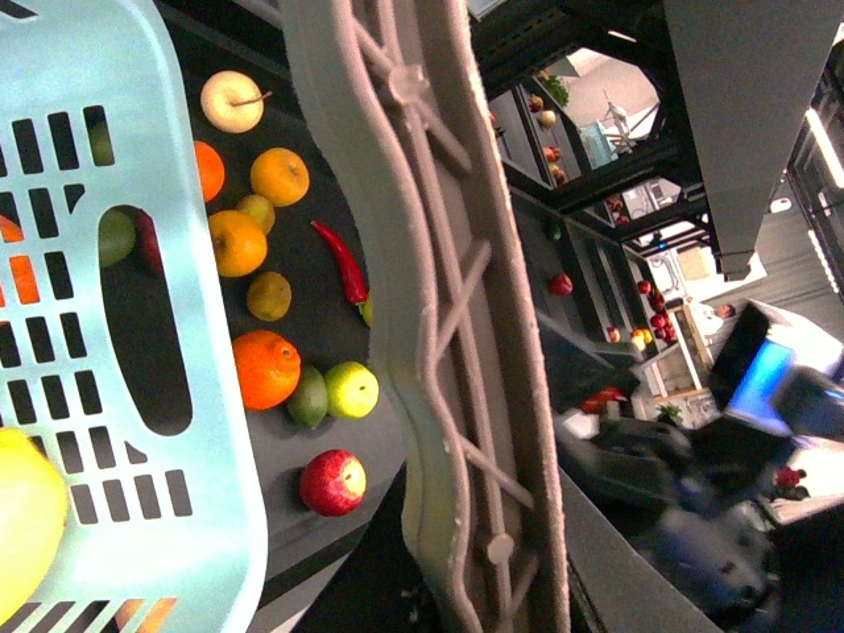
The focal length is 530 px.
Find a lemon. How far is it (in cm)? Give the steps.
Location: (268, 296)
Endpoints: (269, 272), (269, 321)
Size in the image = 321 - 272 = 49 px
Physical size ≈ 6.1 cm
Depth = focal length * physical size / size in the image = 530 * 6.1 / 49 = 66.0 cm
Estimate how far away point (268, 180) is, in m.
0.697
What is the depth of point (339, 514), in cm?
61.4
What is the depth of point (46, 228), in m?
0.228
